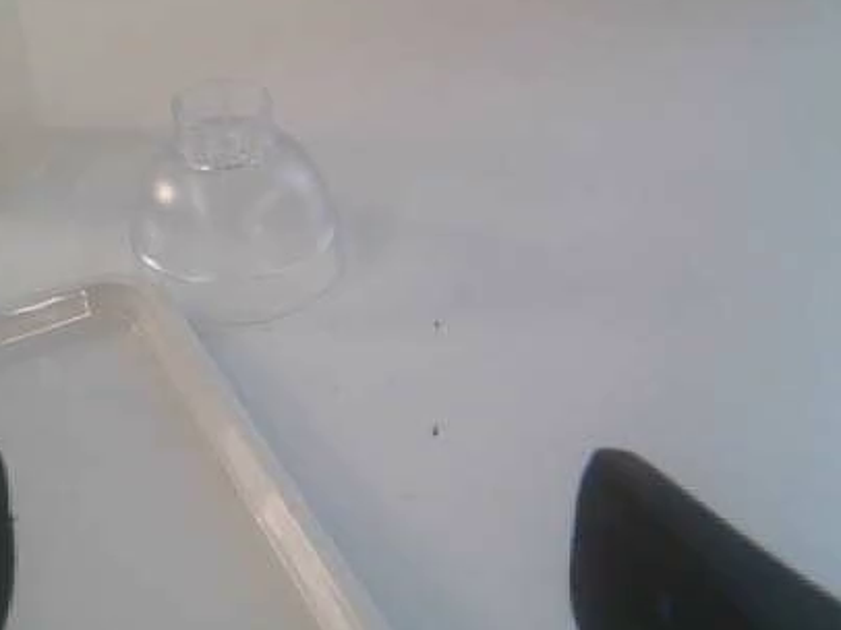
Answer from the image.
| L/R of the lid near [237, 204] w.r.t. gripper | Left |
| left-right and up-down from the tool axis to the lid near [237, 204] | 1.5 cm to the left, then 3.6 cm down |
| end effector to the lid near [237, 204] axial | 27.5 cm |
